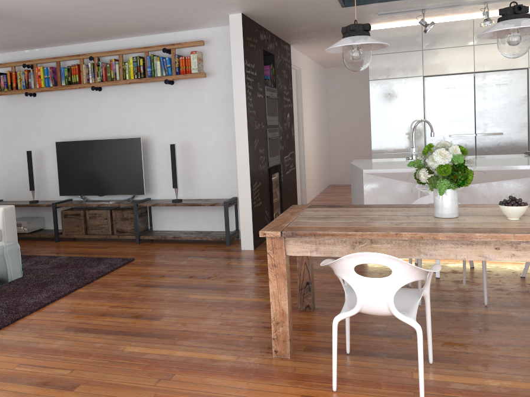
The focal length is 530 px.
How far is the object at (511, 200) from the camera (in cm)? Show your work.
Edges: (498, 203), (528, 203)
True span ≈ 16.0 cm
Span in the image = 528 - 498 = 30 px
Depth = focal length · true span / span in the image = 530 · 16.0 / 30 = 282.7 cm
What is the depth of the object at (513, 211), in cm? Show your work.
Edges: (499, 207), (528, 207)
True span ≈ 15.8 cm
Span in the image = 528 - 499 = 29 px
Depth = focal length · true span / span in the image = 530 · 15.8 / 29 = 288.8 cm
